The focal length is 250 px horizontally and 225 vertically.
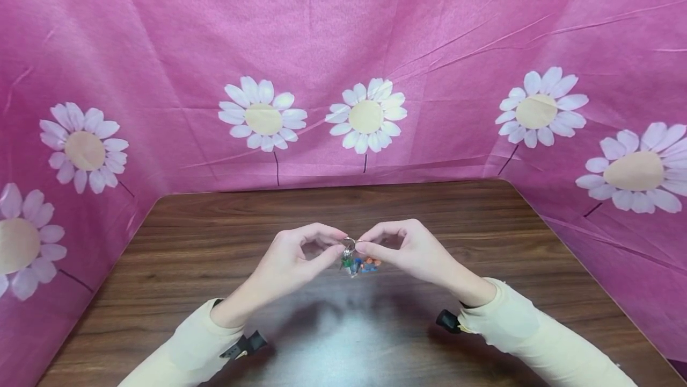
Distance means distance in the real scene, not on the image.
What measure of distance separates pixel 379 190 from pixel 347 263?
348mm

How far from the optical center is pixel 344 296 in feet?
1.568

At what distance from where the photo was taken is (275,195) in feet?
2.264

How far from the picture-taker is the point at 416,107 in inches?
21.44

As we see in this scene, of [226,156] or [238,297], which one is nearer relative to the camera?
[238,297]

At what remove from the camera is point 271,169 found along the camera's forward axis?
25.37 inches

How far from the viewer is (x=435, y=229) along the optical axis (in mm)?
596

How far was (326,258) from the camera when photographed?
0.315 metres

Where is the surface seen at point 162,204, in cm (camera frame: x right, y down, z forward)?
(-46.7, 3.0, 65.8)

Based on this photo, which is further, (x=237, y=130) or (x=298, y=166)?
(x=298, y=166)

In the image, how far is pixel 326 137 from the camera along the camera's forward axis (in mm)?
599

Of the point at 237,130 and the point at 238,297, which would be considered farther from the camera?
the point at 237,130

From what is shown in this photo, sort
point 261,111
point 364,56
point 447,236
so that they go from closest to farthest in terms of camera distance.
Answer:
point 364,56
point 261,111
point 447,236

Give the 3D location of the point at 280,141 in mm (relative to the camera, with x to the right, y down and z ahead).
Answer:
(-136, -136, 579)

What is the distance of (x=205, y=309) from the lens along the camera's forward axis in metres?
0.300

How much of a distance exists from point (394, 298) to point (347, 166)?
353 mm

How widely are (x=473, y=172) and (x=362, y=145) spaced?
34.8cm

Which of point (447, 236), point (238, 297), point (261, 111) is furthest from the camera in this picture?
point (447, 236)

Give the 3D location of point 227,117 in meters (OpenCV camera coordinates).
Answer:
(-0.233, -0.178, 0.523)

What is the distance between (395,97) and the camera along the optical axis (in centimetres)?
53.5

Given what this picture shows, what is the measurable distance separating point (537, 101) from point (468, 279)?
497mm

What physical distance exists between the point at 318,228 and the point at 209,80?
38.6cm

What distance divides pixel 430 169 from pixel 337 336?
1.646 ft
